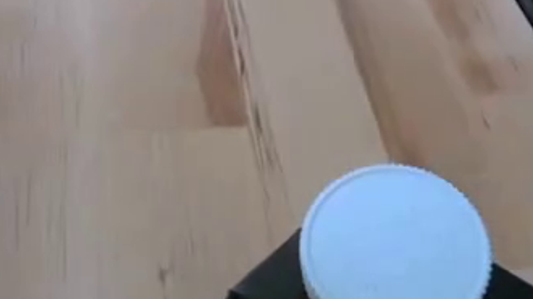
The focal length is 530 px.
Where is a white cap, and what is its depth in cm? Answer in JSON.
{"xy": [394, 240], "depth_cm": 7.3}
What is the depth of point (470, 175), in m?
0.180
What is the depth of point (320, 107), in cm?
17.8
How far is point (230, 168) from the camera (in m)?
0.155
